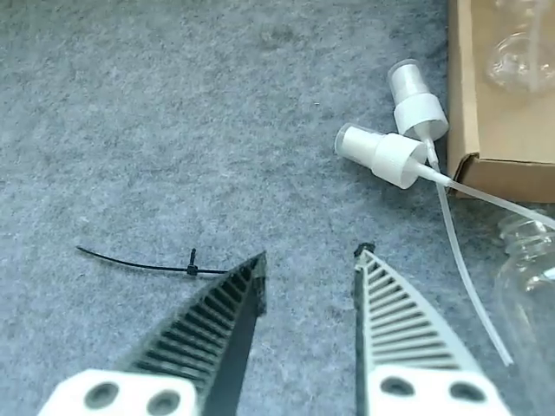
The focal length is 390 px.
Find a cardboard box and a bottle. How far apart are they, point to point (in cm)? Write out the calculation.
Cardboard box: pixel (501, 136), depth ≈ 19.3 cm
Bottle: pixel (525, 282), depth ≈ 17.0 cm
Gap in the image plane ≈ 6.7 cm
Depth gap = 19.3 − 17.0 = 2.3 cm
Distance = √(gap in the image plane² + depth gap²) = √(6.7² + 2.3²) = 7.1 cm
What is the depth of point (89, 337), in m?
0.21
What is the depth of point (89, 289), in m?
0.22
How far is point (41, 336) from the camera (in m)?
0.21
